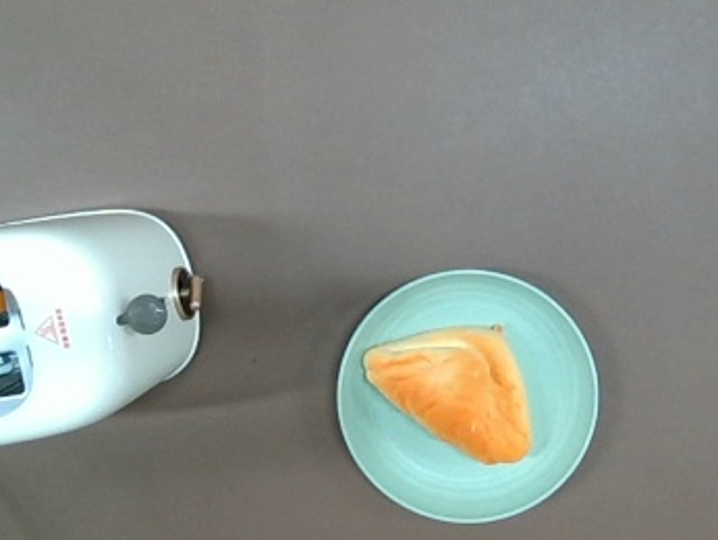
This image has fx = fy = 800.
- Estimate the plate's real width, not how big it looks in the image.
Options: 4.6 in | 2.7 in | 7.9 in
- 7.9 in
- Tell me which of the toaster and the plate sits nearer to the lens.
Options: the toaster | the plate
- the toaster
